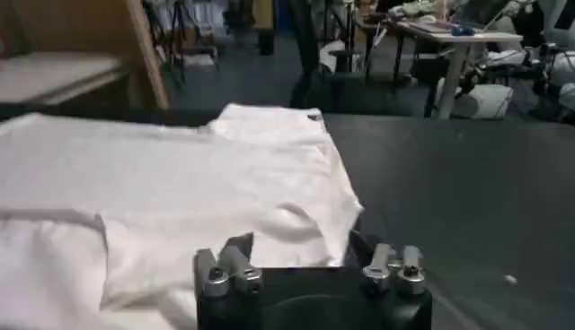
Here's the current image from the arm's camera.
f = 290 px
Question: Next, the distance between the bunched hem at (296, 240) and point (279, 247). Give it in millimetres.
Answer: 17 mm

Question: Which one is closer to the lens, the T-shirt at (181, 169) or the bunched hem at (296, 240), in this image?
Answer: The bunched hem

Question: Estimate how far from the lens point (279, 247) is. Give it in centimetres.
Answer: 26.5 cm

